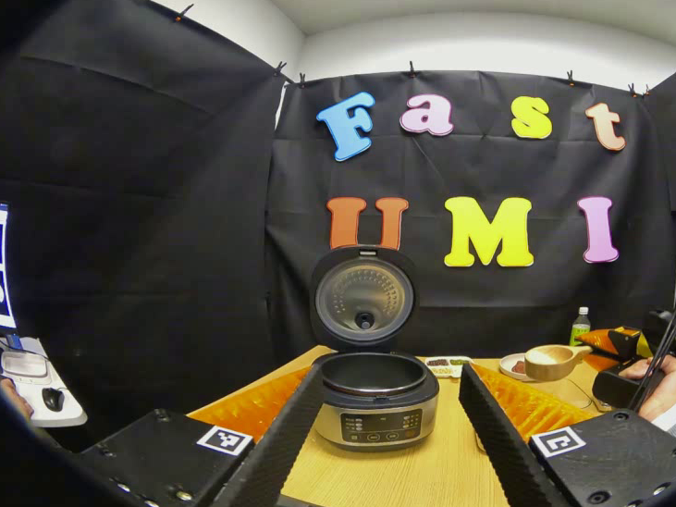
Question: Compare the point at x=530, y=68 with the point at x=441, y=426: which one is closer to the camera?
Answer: The point at x=441, y=426

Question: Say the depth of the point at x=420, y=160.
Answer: 113 centimetres

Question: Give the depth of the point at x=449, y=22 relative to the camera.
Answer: 143 centimetres

